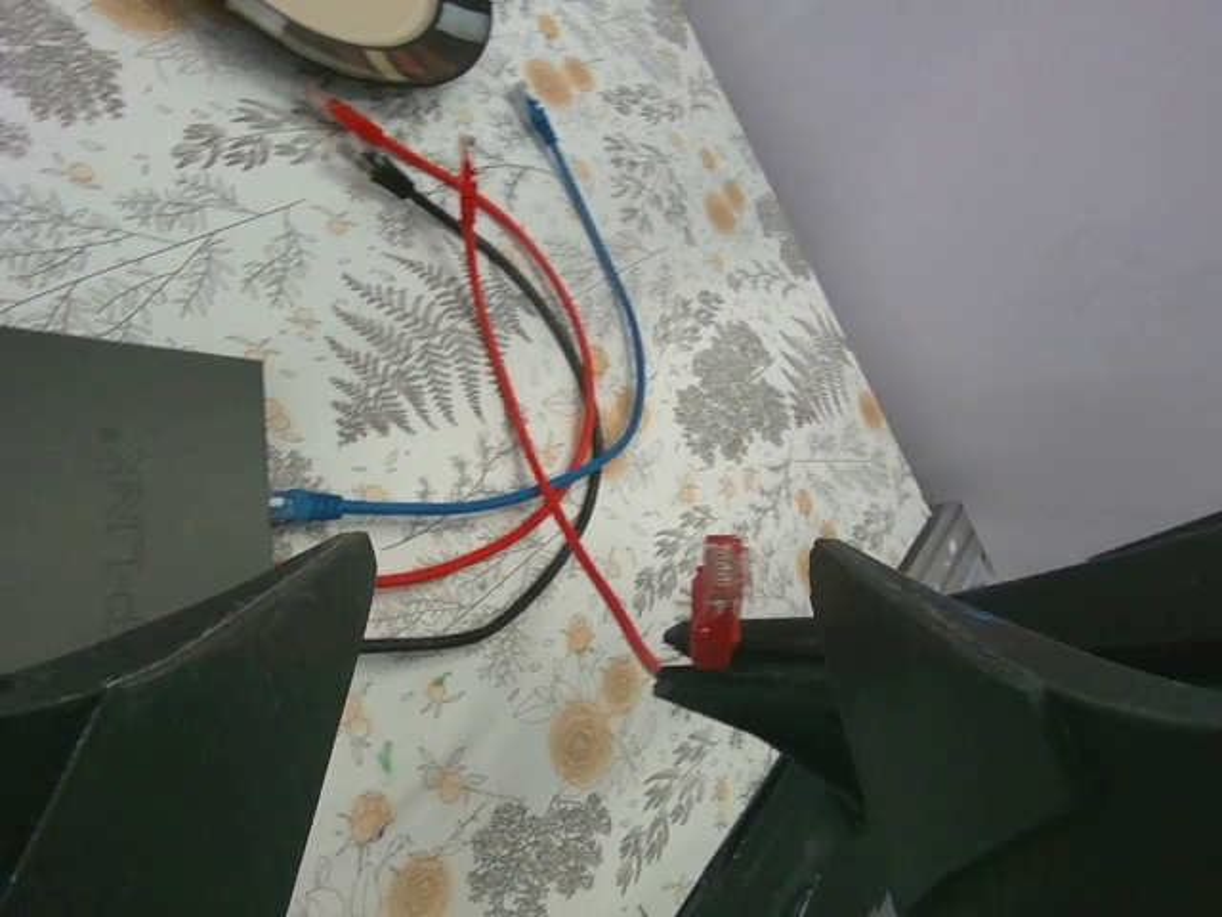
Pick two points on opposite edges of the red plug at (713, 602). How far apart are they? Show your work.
Real span ≈ 1.0 cm
Endpoints: (691, 599), (742, 606)
Apparent span = √((742 − 691)² + (606 − 599)²) = 51 px
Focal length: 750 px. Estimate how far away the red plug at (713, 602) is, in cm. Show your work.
Depth = focal length × real span ÷ apparent span = 750 × 1.0 ÷ 51 = 14.7 cm
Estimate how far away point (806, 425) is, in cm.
62.5
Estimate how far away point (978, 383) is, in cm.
70.6
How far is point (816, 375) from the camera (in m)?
0.660
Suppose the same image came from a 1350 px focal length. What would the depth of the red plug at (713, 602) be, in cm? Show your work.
Depth = focal length × real span ÷ apparent span = 1350 × 1.0 ÷ 51 = 26.5 cm
